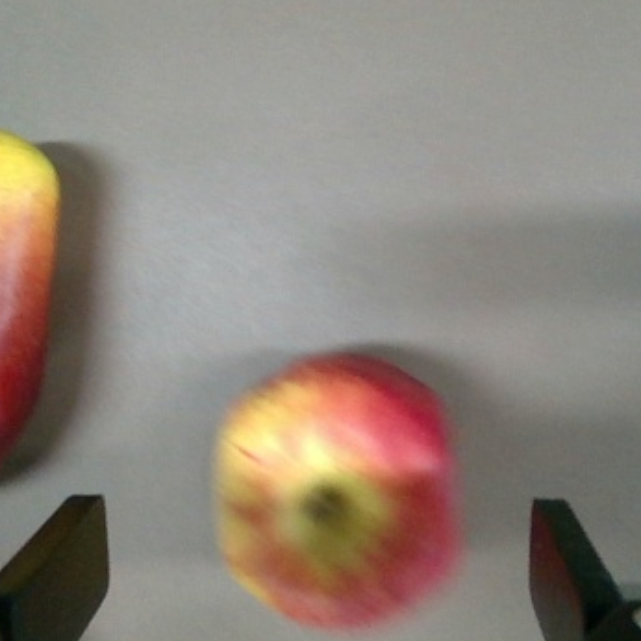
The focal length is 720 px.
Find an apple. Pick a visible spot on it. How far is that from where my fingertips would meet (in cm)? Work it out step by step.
Where the fingertips would meet: at (318, 537), depth ≈ 16.4 cm
Apple: at (339, 521), depth ≈ 17.5 cm
Forward = object depth - fingertip depth = 17.5 - 16.4 = 1.1 cm
Right of the fingertips ≈ 0.5 cm
Down from the fingertips ≈ 0.0 cm
Total distance = √(forward² + right² + down²) = √(1.1² + 0.5² + 0.0²) = 1.2 cm
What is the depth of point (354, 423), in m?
0.178
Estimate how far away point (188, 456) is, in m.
0.244
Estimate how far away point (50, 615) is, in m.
0.124
